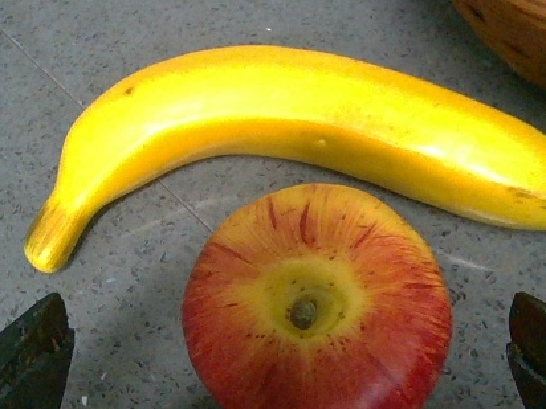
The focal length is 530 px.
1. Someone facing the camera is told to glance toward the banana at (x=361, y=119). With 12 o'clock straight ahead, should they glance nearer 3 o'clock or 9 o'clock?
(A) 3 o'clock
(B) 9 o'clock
B
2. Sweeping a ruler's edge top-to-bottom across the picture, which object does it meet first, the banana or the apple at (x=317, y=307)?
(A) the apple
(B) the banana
B
